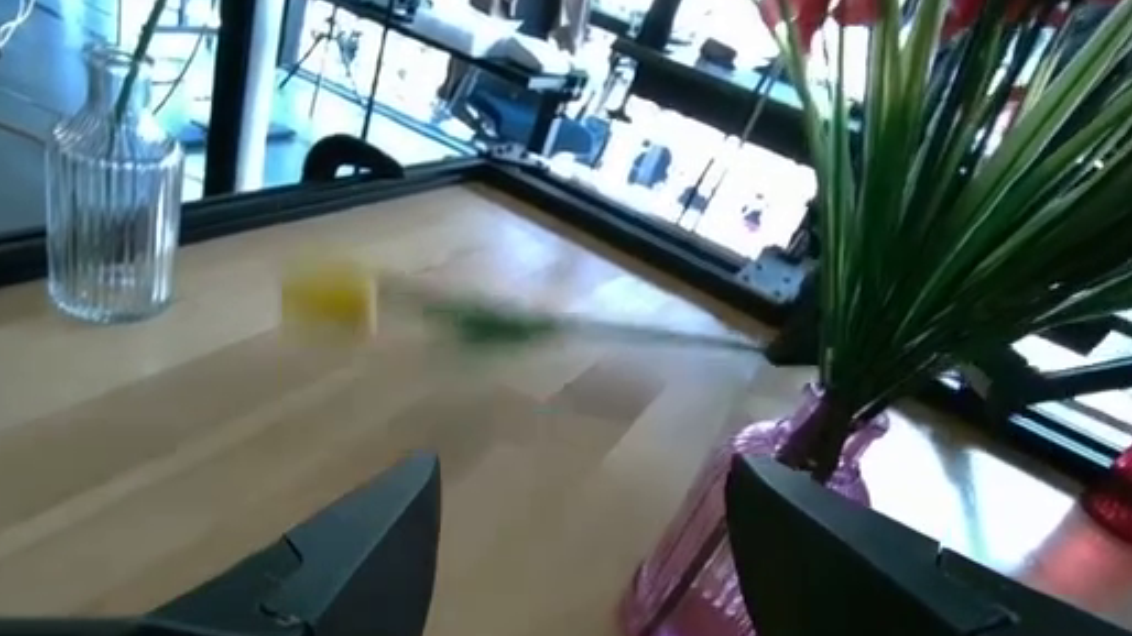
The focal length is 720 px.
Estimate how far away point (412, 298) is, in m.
0.496
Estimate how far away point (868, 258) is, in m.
0.212
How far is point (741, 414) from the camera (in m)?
0.496
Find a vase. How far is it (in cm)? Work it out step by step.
Pixel: (113, 155)
Endpoints: (114, 49), (114, 322)
Apparent size = 322 - 49 = 273 px
True size ≈ 13.3 cm
Distance from the camera = focal length · true size / apparent size = 720 · 13.3 / 273 = 35.1 cm
